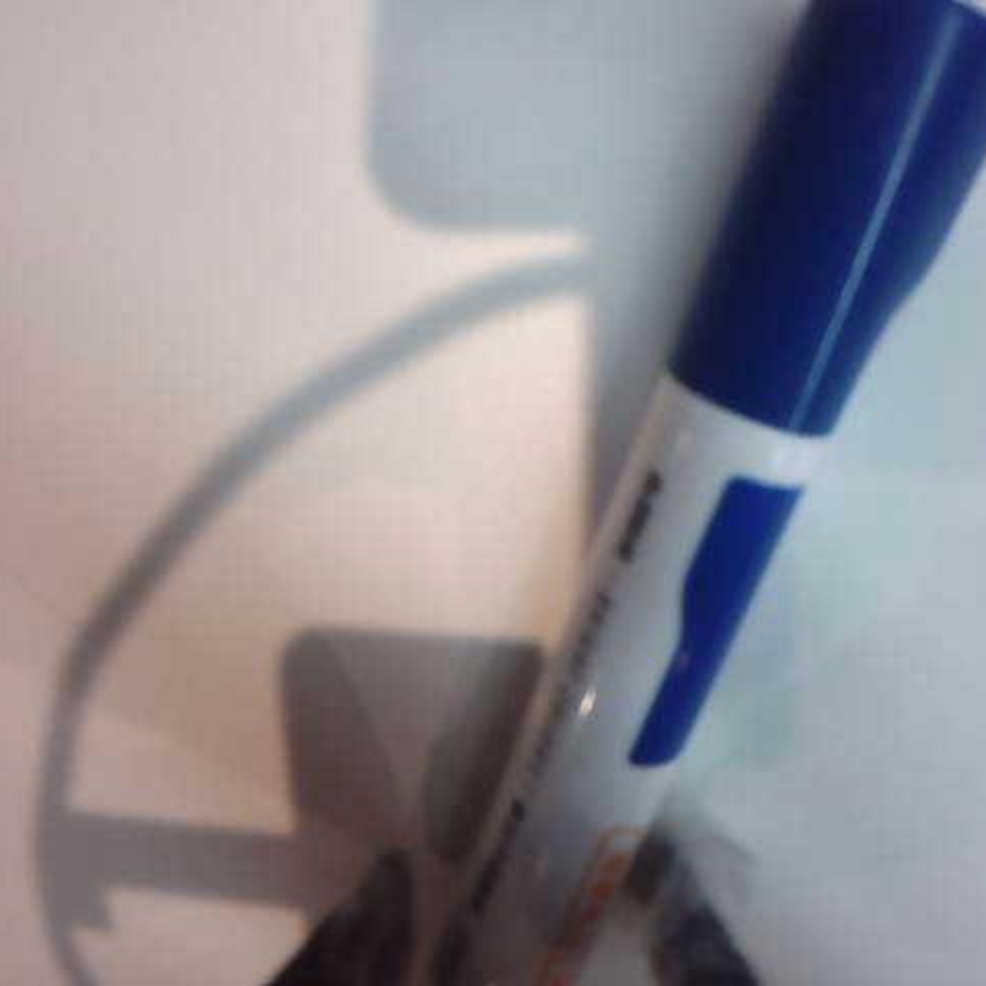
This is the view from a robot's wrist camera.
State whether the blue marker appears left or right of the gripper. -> right
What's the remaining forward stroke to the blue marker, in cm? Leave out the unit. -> 0.7
